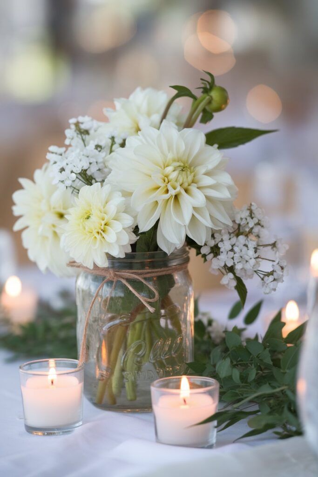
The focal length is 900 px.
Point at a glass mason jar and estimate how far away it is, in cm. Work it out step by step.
Location: (135, 330)
Opposite edges: (111, 408), (160, 252)
Span in the image = √((160 - 111)² + (408 - 252)²) = 164 px
Real span ≈ 13.4 cm
Distance = focal length × real span / span in the image = 900 × 13.4 / 164 = 73.5 cm
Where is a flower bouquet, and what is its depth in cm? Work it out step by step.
Location: (142, 233)
Opposite edges: (120, 409), (161, 92)
Span in the image = √((161 - 120)² + (409 - 92)²) = 320 px
Real span ≈ 26.0 cm
Distance = focal length × real span / span in the image = 900 × 26.0 / 320 = 73.1 cm
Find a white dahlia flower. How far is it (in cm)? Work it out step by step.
Location: (175, 184)
Opposite edges: (130, 137), (217, 228)
Span in the image = √((217 - 130)² + (228 - 137)²) = 126 px
Real span ≈ 9.8 cm
Distance = focal length × real span / span in the image = 900 × 9.8 / 126 = 70.0 cm
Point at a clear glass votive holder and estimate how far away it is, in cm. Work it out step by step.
Location: (52, 395)
Opposite edges: (51, 434), (53, 359)
Span in the image = √((53 - 51)² + (434 - 359)²) = 75 px
Real span ≈ 5.8 cm
Distance = focal length × real span / span in the image = 900 × 5.8 / 75 = 69.6 cm
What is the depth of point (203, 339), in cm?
84.9
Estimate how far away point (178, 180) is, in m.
0.695
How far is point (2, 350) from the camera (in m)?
0.950
